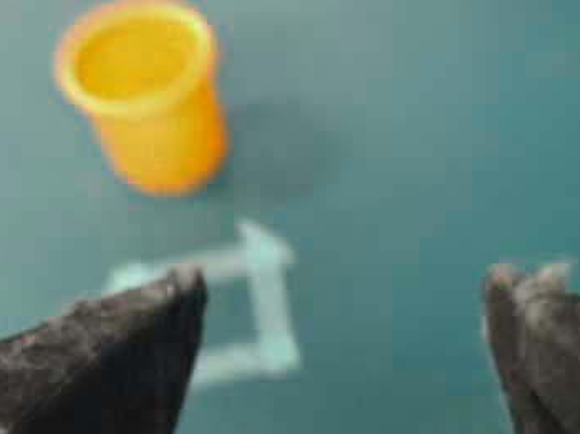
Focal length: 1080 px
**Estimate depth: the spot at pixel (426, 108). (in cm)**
45.9 cm

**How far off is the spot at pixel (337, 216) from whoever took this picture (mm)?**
427 mm

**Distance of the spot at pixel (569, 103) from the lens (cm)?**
45.0 cm

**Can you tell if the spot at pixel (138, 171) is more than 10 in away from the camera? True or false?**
True

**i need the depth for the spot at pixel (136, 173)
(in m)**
0.432 m

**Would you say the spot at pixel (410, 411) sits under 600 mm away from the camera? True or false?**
True

